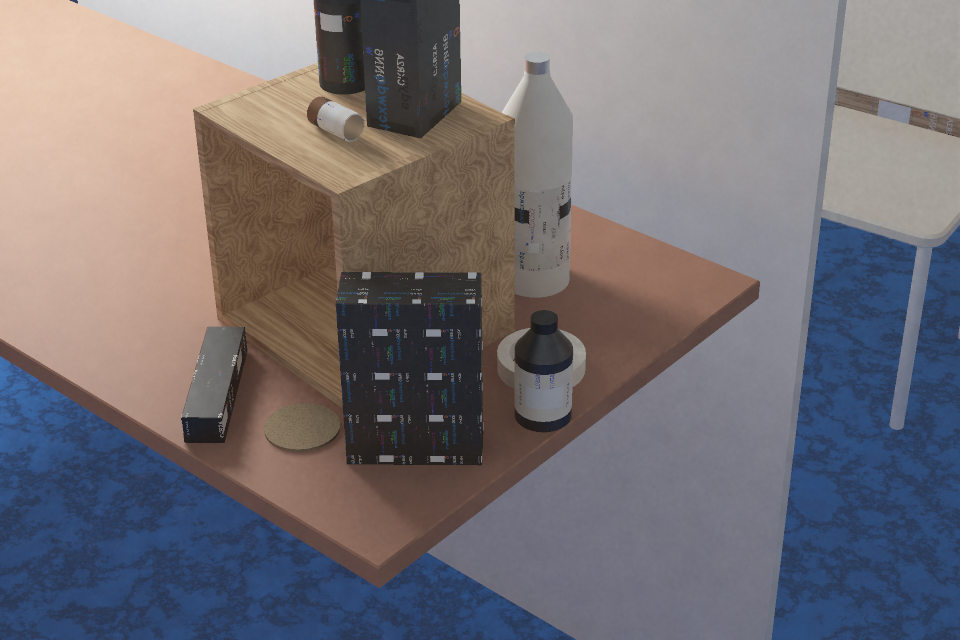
the battery seen at column 335, row 118 z-depth (centimeters): 186
camera range to the spot at column 492, row 241 (centimeters): 198
closest to lens, the bottle seen at column 543, row 375 or the spot at column 944, row 43: bottle seen at column 543, row 375
the spot at column 75, row 409 camera range (centimeters): 352
nearest to cam (the spot at column 343, row 355|the spot at column 229, row 291): spot at column 343, row 355
distance between the coaster seen at column 302, row 427 and the battery seen at column 335, row 118 (centimeters): 35
the coaster seen at column 302, row 427 z-depth (centimeters): 191
